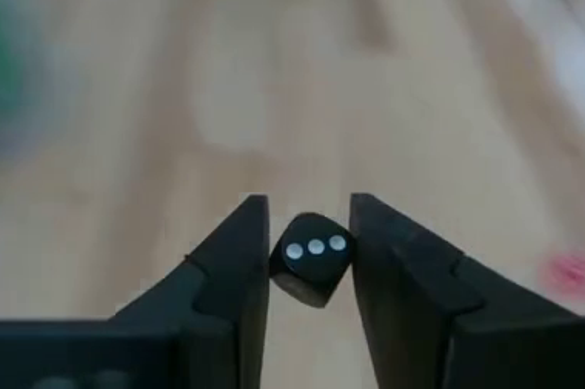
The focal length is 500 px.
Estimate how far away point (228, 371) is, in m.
0.06
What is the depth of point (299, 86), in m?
0.30
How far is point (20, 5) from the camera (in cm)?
39.9
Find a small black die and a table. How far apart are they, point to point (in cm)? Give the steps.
Small black die: at (311, 260), depth ~ 9.9 cm
Table: at (448, 79), depth ~ 29.8 cm
Gap across the image ~ 11.5 cm
Depth gap = 29.8 - 9.9 = 19.9 cm
Distance = sqrt(gap across the image**2 + depth gap**2) = sqrt(11.5**2 + 19.9**2) = 23.0 cm
